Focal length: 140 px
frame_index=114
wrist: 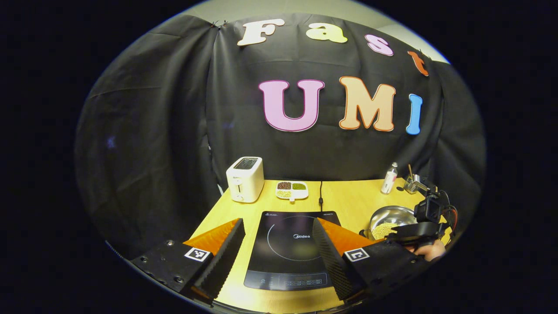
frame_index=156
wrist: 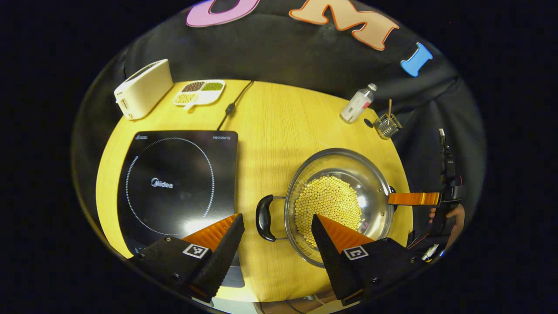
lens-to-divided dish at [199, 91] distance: 0.351 m
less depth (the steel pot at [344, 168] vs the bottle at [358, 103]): the steel pot
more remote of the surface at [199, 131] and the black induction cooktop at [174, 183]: the surface at [199, 131]
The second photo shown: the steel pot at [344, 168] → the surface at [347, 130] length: 0.206 m
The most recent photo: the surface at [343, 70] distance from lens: 0.358 m
